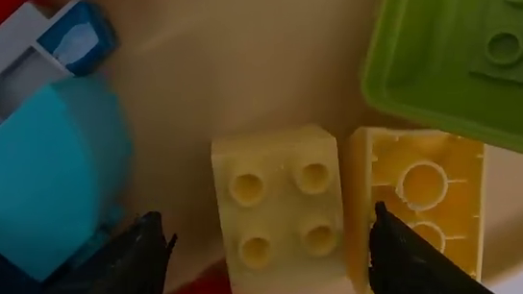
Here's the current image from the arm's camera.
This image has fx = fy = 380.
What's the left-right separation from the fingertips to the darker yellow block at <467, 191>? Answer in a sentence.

The left-right offset of the darker yellow block at <467, 191> with respect to the end effector is 5.6cm to the right.

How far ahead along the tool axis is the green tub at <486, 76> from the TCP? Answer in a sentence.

Only counting the approach direction, the green tub at <486, 76> is forward of the fingertip plane by 2.6cm.

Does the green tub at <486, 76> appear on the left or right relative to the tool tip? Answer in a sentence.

Relative to the end effector, the green tub at <486, 76> falls on the right.

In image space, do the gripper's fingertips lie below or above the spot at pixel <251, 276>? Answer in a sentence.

The gripper's fingertips appear above the spot at pixel <251, 276> in the picture.

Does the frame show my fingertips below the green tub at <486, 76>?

Yes.

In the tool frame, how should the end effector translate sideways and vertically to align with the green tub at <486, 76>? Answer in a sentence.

To line the gripper up with the green tub at <486, 76> in its own frame, it should move 6.2cm to the right and 3.2cm up.

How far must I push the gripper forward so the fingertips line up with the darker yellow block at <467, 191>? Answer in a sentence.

Along where the gripper points, the separation between its tips and the darker yellow block at <467, 191> is 1.1cm.

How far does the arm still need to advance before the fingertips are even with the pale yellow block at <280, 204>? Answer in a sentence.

Ignoring sideways offset, the pale yellow block at <280, 204> is ahead of the fingertips along the tool axis by 0.6cm.

